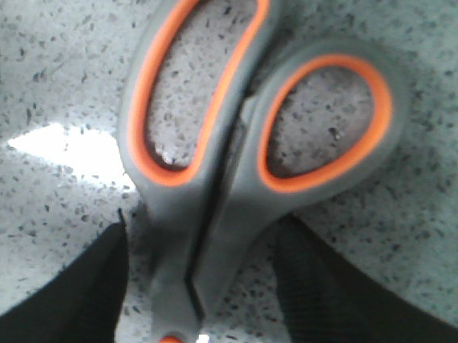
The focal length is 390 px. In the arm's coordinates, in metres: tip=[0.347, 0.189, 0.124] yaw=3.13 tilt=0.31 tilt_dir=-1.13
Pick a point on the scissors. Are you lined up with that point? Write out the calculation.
Scissors: at (198, 256)
Where the gripper would land: (207, 246)
Offset right in the picture ≈ -0.003 m
Offset up in the picture ≈ -0.003 m
Picture right, in the arm's axes = (cos(yaw), sin(yaw)) = (cos(3.13), sin(3.13)) = (-1.000, 0.012)
Picture up, in the arm's axes = (-sin(yaw), cos(yaw)) = (-0.012, -1.000)
Move = offset right · picture right + offset up · picture up = -0.003 · (-1.000, 0.012) + (-0.003) · (-0.012, -1.000) = (0.003, 0.003) m
Goal = tip + move = (0.347, 0.189) + (0.003, 0.003) = (0.350, 0.192) m
Distance to move = √(0.003² + 0.003²) = 0.004 m
Lined up (within 0.02 m)? 0.004 < 0.02, so yes
